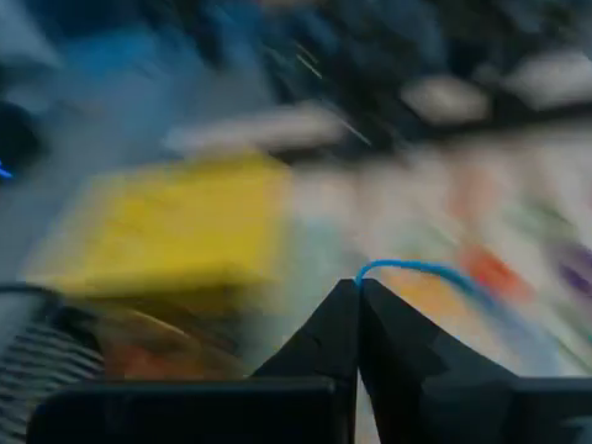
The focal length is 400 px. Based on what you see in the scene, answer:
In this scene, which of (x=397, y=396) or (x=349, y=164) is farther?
(x=349, y=164)

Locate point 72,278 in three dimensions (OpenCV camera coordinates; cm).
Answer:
(-15.3, 3.9, 28.4)

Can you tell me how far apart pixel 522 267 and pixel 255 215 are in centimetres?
28.9

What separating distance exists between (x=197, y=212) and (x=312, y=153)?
37.9 cm

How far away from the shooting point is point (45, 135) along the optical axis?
12.191 ft

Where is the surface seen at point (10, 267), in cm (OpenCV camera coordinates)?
(-158.8, 25.2, 232.5)

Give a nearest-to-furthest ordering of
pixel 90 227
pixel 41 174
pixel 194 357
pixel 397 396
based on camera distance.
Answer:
pixel 397 396, pixel 194 357, pixel 90 227, pixel 41 174

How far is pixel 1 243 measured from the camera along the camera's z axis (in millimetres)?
2560

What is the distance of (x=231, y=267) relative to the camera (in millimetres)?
242

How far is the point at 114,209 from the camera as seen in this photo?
342 millimetres

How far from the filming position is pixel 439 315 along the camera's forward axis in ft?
1.265

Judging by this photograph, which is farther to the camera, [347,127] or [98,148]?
[98,148]

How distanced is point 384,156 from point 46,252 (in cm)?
234.1

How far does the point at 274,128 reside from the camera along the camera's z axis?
778 millimetres

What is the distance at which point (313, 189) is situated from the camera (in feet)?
1.973

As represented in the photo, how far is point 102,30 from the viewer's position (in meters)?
3.969

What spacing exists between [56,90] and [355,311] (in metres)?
5.007

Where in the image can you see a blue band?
[422, 270]
